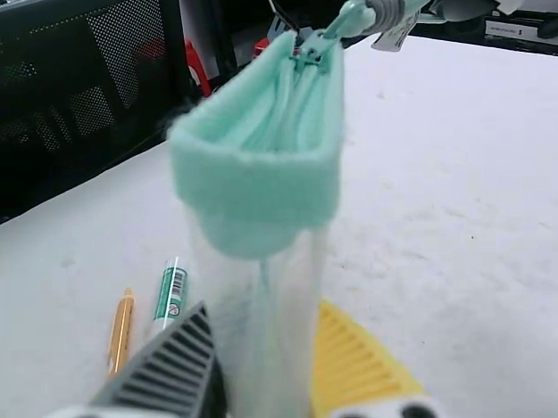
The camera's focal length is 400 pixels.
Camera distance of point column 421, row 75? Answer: Roughly 53.6 cm
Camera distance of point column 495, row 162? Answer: Roughly 38.0 cm
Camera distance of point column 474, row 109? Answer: Roughly 45.3 cm
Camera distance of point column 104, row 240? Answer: Roughly 38.0 cm
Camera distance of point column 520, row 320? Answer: Roughly 26.0 cm
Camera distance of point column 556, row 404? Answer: Roughly 22.0 cm
